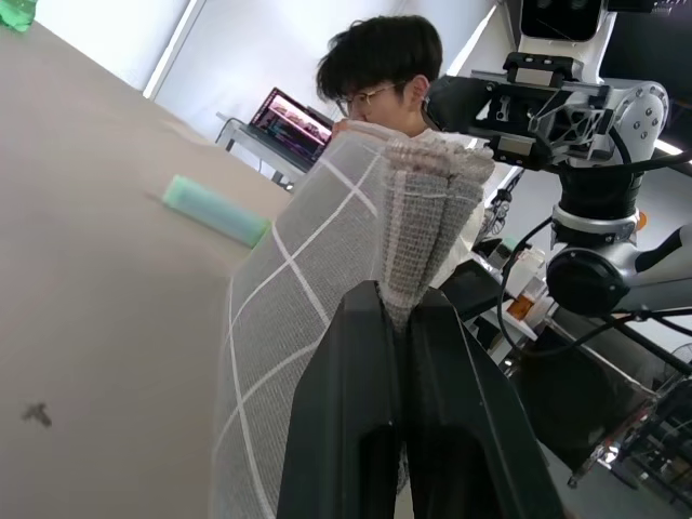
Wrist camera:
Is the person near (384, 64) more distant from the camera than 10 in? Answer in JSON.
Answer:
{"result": true}
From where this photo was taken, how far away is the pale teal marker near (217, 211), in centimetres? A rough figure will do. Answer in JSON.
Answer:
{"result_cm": 35}
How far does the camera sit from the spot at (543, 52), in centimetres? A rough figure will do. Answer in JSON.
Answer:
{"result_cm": 24}
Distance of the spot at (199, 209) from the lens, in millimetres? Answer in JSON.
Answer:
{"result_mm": 341}
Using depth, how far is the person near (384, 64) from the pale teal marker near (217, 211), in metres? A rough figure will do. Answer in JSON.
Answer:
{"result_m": 0.62}
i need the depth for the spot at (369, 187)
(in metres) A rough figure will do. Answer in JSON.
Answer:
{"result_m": 0.18}
